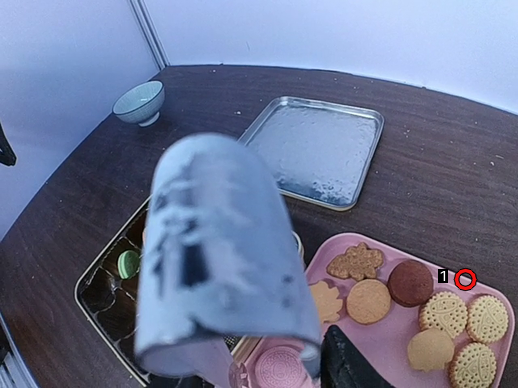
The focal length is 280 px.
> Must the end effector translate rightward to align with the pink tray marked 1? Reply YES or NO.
YES
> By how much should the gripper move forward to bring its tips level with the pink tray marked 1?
92 millimeters along the approach axis.
